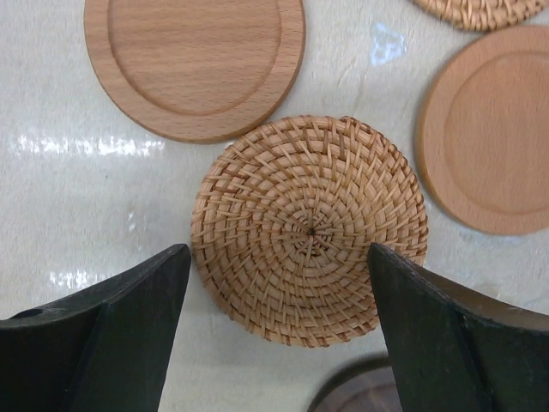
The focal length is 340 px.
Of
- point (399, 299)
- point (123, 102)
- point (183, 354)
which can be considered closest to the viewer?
point (399, 299)

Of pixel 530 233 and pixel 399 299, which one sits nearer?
pixel 399 299

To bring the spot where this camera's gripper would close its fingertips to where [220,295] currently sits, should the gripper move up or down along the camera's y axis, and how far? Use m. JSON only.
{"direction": "down", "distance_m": 0.020}

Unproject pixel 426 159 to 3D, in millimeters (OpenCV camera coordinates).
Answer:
(64, -23, 148)

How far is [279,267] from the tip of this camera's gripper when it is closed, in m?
0.009

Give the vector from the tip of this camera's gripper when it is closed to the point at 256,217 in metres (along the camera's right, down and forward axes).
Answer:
(-0.009, -0.015, 0.000)

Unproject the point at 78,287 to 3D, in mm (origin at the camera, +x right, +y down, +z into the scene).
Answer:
(-96, 36, 158)

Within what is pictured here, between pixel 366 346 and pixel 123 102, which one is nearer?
pixel 123 102

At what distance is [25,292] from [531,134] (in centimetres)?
24.4

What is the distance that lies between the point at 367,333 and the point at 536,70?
140 millimetres

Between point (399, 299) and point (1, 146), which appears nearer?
point (399, 299)

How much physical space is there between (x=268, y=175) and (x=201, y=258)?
0.05 metres

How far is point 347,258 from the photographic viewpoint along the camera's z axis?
0.15m

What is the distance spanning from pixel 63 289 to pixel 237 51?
0.14m

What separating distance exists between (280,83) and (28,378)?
4.97 inches

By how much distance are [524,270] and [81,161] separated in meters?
0.21

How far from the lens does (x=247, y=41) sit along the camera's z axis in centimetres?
13.9

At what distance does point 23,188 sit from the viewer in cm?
15.1

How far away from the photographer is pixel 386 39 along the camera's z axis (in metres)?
0.14

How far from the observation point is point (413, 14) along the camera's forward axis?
0.14 metres

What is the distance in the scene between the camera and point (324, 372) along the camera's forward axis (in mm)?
168

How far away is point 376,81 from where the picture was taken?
14.7 cm

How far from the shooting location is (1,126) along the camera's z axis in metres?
0.15

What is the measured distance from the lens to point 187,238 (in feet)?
0.51

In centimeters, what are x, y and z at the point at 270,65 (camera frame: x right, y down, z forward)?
(-0.5, -6.2, 14.2)

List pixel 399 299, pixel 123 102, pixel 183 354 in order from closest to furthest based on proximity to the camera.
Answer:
1. pixel 399 299
2. pixel 123 102
3. pixel 183 354

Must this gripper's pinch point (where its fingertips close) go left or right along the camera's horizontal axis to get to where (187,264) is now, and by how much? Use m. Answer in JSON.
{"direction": "left", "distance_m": 0.040}
